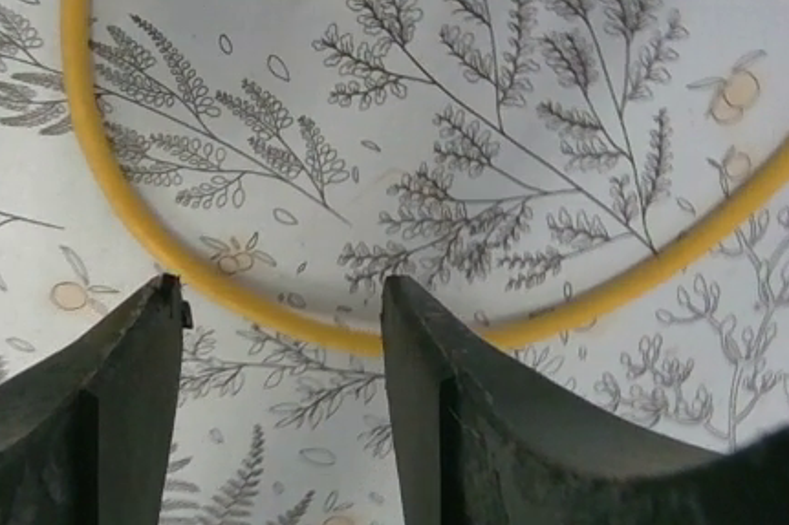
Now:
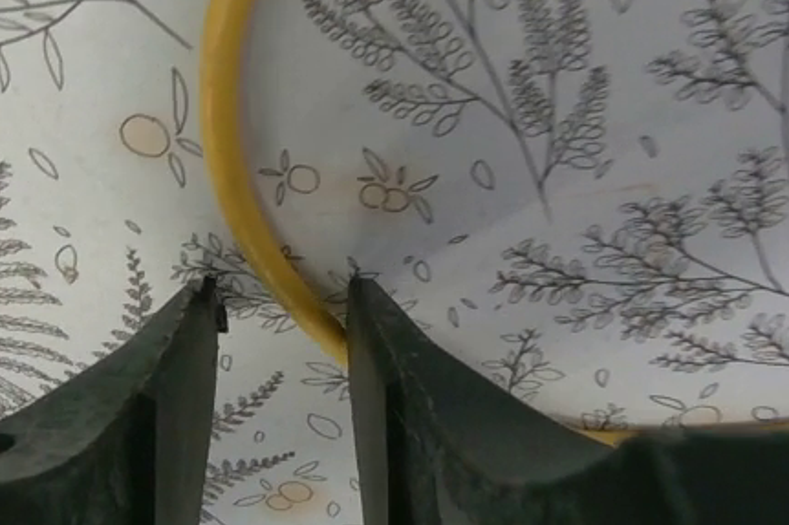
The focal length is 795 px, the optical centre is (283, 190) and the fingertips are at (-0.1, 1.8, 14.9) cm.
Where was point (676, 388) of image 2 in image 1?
[543, 300]
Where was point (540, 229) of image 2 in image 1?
[349, 233]
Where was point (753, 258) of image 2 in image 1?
[505, 180]
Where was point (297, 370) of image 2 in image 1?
[267, 418]
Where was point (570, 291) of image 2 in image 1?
[404, 266]
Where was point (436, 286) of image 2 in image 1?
[313, 306]
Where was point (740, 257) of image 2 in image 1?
[495, 183]
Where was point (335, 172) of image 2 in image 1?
[195, 262]
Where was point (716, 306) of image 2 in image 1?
[512, 225]
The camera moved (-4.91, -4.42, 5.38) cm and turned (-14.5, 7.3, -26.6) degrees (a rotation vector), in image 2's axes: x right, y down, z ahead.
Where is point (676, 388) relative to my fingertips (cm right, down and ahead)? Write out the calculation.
Match in image 1: (543, 300)
Lens distortion: small
With the camera's turn undone = (543, 300) rotated by (14.5, -7.3, 26.6) degrees = (406, 182)
Shift in x = 406 - 676 = -270 px
Pixels from centre = 406 - 283 = 123 px
Depth = (focal length · move right - pixels from centre · move ahead) / shift = (795 · (-4.91) - 123 · 5.38) / (-270) = (-3903.45 - 661.74) / (-270) = -4565.19 / (-270) = 16.9 cm
Right of the camera = (x - centre x) · depth / focal length = (676 - 283) · 16.9 / 795 = 8.4 cm
Down from the camera = (y - centre y) · depth / focal length = (388 - 190) · 16.9 / 795 = 4.2 cm
Offset = (right, down, depth) - fingertips = (8.4, 4.2, 16.9) - (-0.1, 1.8, 14.9) = (8.5, 2.4, 2.0) cm
Between the fingers? no
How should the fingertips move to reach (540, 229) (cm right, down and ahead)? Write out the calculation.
Match in image 1: (349, 233)
Lens distortion: small
With the camera's turn undone = (349, 233) rotated by (14.5, -7.3, 26.6) degrees = (271, 39)
Shift in x = 271 - 540 = -269 px
Pixels from centre = 271 - 283 = -12 px
Depth = (focal length · move right - pixels from centre · move ahead) / shift = (795 · (-4.91) - (-12) · 5.38) / (-269) = (-3903.45 - (-64.56)) / (-269) = -3838.89 / (-269) = 14.3 cm
Right of the camera = (x - centre x) · depth / focal length = (540 - 283) · 14.3 / 795 = 4.6 cm
Down from the camera = (y - centre y) · depth / focal length = (229 - 190) · 14.3 / 795 = 0.7 cm
Offset = (right, down, depth) - fingertips = (4.6, 0.7, 14.3) - (-0.1, 1.8, 14.9) = (4.7, -1.1, -0.6) cm
Between the fingers? maybe
